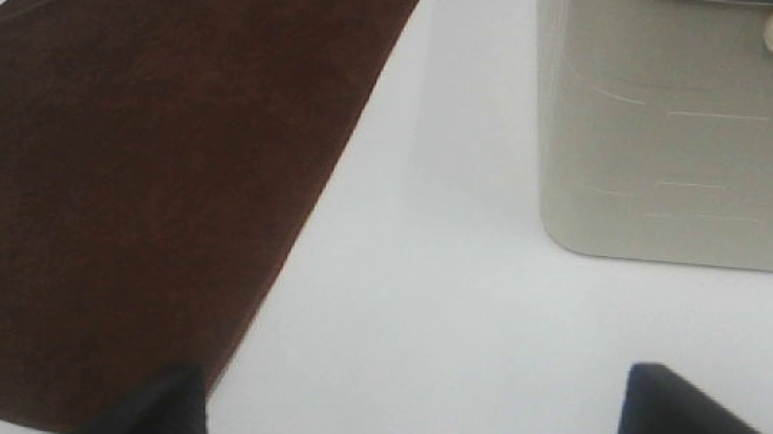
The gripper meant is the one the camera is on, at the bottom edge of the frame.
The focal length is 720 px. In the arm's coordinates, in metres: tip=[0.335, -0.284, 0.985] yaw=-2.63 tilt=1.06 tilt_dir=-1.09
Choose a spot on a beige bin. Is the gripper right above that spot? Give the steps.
Beige bin: at (707, 32)
Going straight down, the gripper lands: below the picture
Offset right in the picture: about 0.126 m
Offset up in the picture: about 0.193 m
Picture right, in the arm's axes = (cos(yaw), sin(yaw)) = (cos(-2.63), sin(-2.63)) = (-0.872, -0.490)
Picture up, in the arm's axes = (-sin(yaw), cos(yaw)) = (0.490, -0.872)
Move = offset right * picture right + offset up * picture up = 0.126 * (-0.872, -0.490) + 0.193 * (0.490, -0.872) = (-0.015, -0.230) m
New position = tip + move = (0.335, -0.284) + (-0.015, -0.230) = (0.320, -0.514) m
Length of the move = sqrt((-0.015)^2 + (-0.230)^2) = 0.230 m
Lined up (within 0.02 m)? 0.230 >= 0.02, so no
